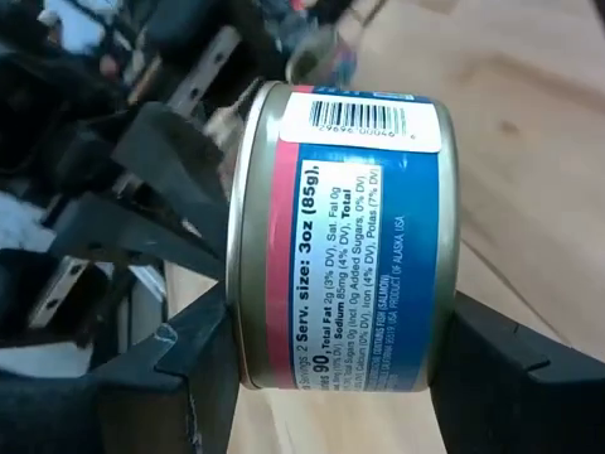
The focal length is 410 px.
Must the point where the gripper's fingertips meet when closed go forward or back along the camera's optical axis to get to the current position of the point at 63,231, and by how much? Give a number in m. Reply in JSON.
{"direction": "forward", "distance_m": 0.053}

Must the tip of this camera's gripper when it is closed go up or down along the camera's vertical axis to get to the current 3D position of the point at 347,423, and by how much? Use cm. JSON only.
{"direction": "down", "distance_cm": 12.7}

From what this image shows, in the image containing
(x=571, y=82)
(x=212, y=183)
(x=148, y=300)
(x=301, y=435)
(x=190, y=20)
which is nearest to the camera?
(x=190, y=20)

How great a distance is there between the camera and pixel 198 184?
16.9cm

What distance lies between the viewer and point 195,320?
0.247 feet

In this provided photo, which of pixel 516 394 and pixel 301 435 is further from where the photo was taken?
pixel 301 435

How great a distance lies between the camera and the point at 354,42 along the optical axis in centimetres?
53.0

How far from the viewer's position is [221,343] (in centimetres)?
7.4

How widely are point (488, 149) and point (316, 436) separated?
0.847ft

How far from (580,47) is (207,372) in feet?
1.14

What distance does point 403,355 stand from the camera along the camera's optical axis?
8.7 centimetres

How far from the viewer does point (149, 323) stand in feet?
2.06

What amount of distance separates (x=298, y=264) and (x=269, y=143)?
0.03 m

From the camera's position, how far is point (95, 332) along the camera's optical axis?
0.22 metres

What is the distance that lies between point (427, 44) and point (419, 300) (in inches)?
16.08

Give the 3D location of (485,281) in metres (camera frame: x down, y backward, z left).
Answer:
(0.036, -0.274, -0.122)

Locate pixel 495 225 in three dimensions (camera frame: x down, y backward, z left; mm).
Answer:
(-1, -286, -134)

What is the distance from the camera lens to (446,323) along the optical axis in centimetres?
8.3

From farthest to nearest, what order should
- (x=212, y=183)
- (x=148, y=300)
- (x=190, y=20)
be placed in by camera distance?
(x=148, y=300), (x=212, y=183), (x=190, y=20)

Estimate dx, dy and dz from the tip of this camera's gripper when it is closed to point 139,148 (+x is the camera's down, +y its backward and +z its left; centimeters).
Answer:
(-5.0, -5.4, 7.4)

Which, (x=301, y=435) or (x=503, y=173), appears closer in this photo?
(x=503, y=173)

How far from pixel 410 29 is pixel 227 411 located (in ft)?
1.54

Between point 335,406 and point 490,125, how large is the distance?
25.0cm

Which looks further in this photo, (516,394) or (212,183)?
(212,183)

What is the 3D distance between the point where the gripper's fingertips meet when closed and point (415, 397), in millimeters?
203

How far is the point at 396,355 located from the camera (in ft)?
0.29

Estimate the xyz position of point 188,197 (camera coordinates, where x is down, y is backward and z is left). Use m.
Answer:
(-0.012, -0.166, 0.046)
